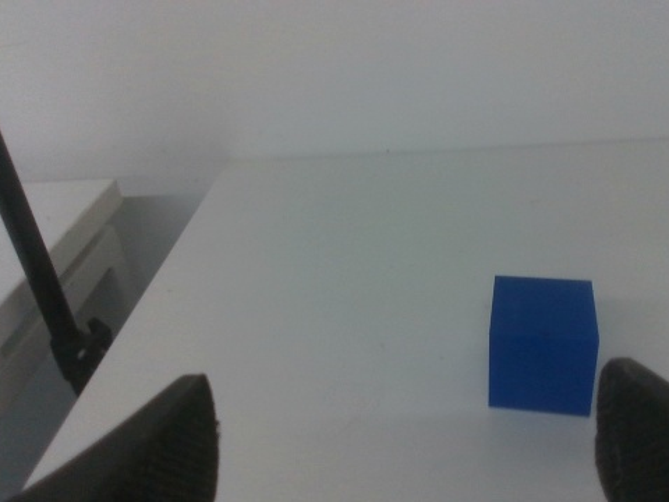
### Q: how far are the fingertips from the thin black pole at column 14, row 222, in mm? Number only.
392

